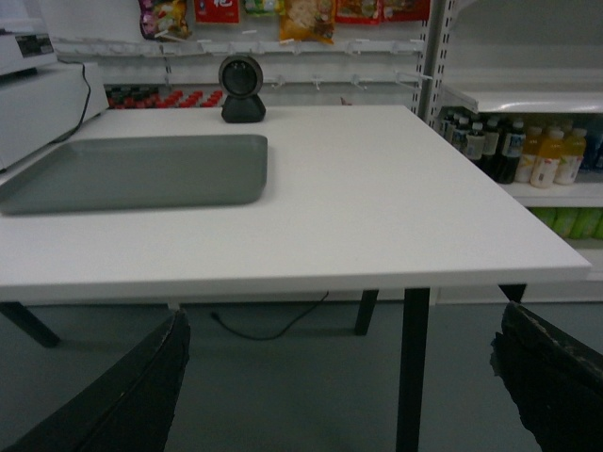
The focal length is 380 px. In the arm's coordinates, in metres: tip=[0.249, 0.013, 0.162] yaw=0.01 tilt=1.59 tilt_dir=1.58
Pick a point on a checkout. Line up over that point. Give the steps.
Checkout: at (378, 207)
Where the gripper would land: below the picture
Error right in the picture ≈ 0.076 m
Error up in the picture ≈ 0.356 m
Picture right, in the arm's axes = (cos(yaw), sin(yaw)) = (cos(0.01), sin(0.01)) = (1.000, 0.010)
Picture up, in the arm's axes = (-sin(yaw), cos(yaw)) = (-0.010, 1.000)
Move = error right · picture right + error up · picture up = 0.076 · (1.000, 0.010) + 0.356 · (-0.010, 1.000) = (0.072, 0.357) m
New position = tip + move = (0.249, 0.013) + (0.072, 0.357) = (0.321, 0.370) m
Length of the move = √(0.072² + 0.357²) = 0.364 m
Already lined up (within 0.02 m)? 0.364 ≥ 0.02, so no
